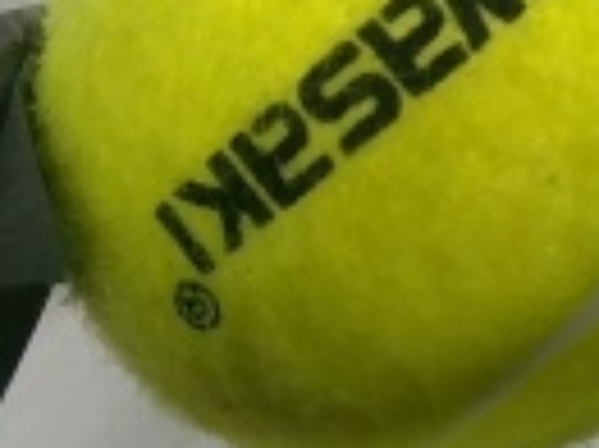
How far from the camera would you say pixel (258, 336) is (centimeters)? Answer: Looks like 7.9 centimeters.
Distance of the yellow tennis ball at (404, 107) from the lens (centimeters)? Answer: The yellow tennis ball at (404, 107) sits about 7.2 centimeters away.
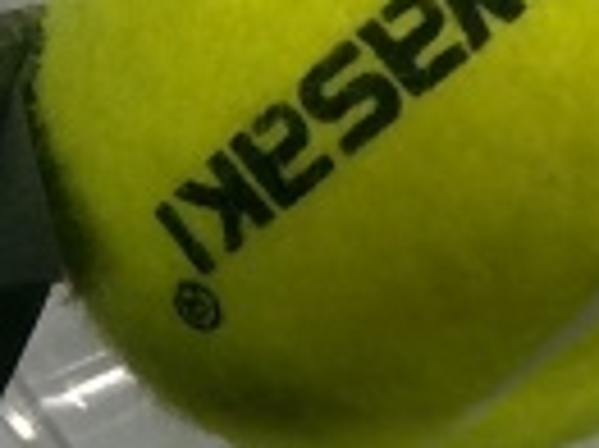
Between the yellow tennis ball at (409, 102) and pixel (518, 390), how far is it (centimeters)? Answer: My estimate is 2.6 centimeters.
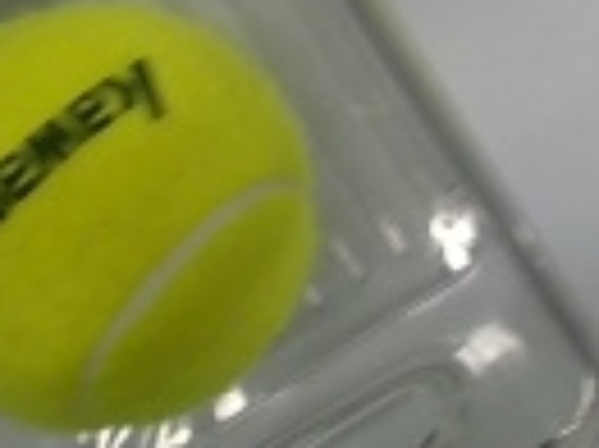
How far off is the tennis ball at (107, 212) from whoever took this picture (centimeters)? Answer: Roughly 13.7 centimeters from the viewpoint.
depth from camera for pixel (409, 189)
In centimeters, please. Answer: About 19.7 centimeters from the camera.
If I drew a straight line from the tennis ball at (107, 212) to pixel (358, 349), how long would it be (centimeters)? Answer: About 8.5 centimeters, straight-line.
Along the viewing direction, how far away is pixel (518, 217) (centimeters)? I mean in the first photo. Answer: Its depth is about 7.2 centimeters.
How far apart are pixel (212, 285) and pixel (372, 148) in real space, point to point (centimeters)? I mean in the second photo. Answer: Just about 1.8 centimeters.
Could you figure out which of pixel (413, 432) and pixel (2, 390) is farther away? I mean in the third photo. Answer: Pixel (413, 432) is farther.
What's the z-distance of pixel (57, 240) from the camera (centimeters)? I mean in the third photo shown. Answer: The depth is 13.7 centimeters.
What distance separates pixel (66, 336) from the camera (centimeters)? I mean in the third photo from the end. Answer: I'd say 19.2 centimeters.
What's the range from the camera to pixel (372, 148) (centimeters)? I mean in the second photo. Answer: About 7.5 centimeters.
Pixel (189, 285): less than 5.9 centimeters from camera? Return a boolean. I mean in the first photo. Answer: False
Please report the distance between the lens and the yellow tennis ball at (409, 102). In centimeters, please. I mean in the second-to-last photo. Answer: 7.4 centimeters or so.
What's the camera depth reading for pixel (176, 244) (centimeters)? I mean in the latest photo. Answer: Somewhere near 14.0 centimeters.
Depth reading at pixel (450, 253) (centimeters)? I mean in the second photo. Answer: Looks like 7.7 centimeters.
